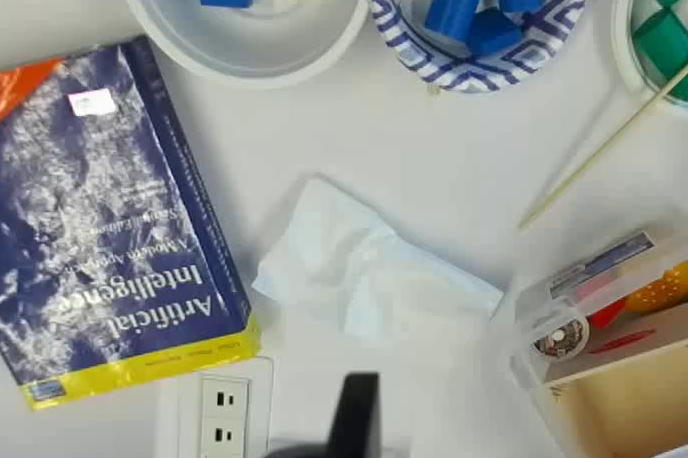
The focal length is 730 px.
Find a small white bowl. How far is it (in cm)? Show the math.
Location: (261, 47)
Edges: (140, 22), (362, 22)
Apparent span = 362 - 140 = 222 px
Real span ~ 13.8 cm
Depth = focal length * real span / apparent span = 730 * 13.8 / 222 = 45.4 cm
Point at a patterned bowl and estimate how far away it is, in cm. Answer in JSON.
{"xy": [461, 72], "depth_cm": 49.2}
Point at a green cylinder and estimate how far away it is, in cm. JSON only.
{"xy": [666, 44], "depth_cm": 50.9}
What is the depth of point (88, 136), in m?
0.504
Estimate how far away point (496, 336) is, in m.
0.638
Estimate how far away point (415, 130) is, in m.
0.556
